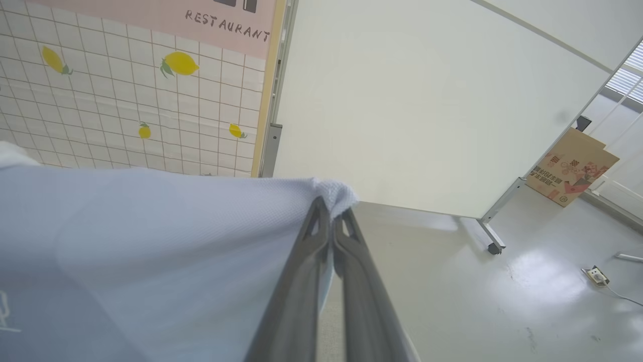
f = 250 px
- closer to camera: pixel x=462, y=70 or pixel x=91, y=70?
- The closer one is pixel x=91, y=70.
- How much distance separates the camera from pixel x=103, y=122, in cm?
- 62 cm.
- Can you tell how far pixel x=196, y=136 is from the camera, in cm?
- The depth is 68 cm.
